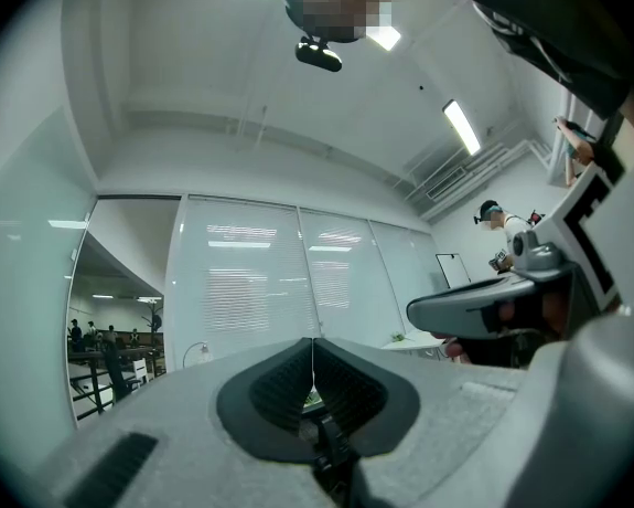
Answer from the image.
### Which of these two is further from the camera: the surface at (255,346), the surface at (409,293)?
the surface at (409,293)

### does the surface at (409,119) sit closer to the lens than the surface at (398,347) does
no

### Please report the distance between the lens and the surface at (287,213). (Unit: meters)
roughly 1.63 metres

